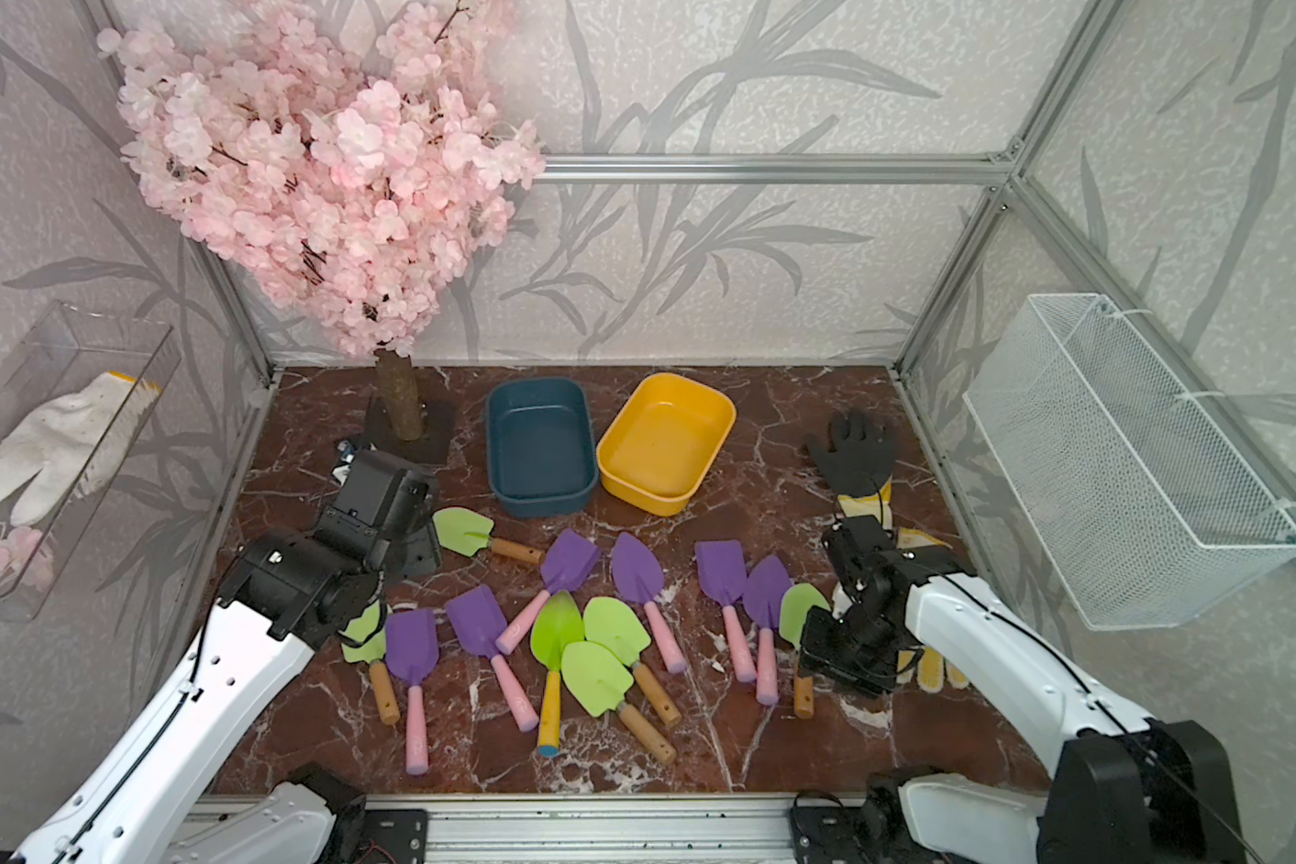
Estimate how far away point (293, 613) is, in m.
0.451
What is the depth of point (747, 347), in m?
1.262
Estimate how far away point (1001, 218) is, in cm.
100.8
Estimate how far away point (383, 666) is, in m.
0.870
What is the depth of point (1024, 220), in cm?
93.0
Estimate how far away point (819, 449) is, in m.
1.104
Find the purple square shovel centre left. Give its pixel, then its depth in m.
(479, 625), 0.910 m
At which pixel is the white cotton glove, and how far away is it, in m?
(67, 442), 0.700 m
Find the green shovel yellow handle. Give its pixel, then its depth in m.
(557, 625), 0.907 m
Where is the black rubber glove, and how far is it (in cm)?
(865, 448), 109.4 cm
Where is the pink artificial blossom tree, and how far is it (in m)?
(360, 187), 0.707 m
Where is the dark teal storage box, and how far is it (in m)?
(543, 447), 1.098 m
